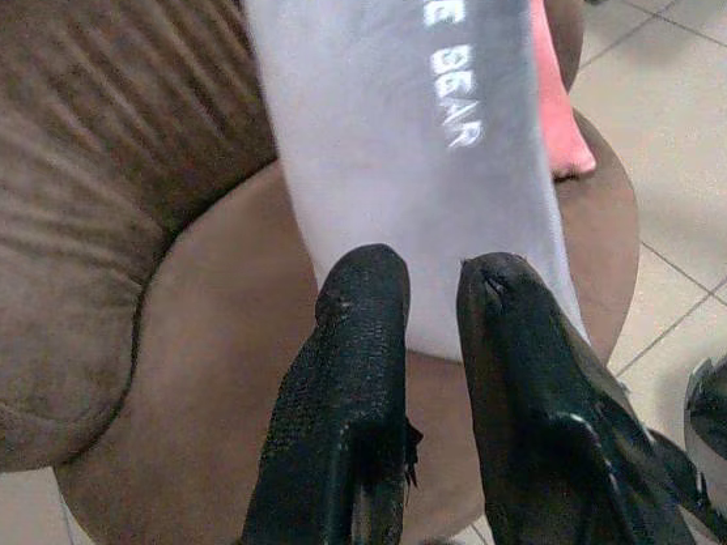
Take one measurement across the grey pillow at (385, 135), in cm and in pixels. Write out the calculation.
Real size ~ 20.4 cm
Edges: (280, 152), (536, 112)
Apparent size = sqrt((536 - 280)**2 + (152 - 112)**2) = 259 px
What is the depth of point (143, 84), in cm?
62.4
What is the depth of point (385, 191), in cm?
40.5
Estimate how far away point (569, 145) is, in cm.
58.6
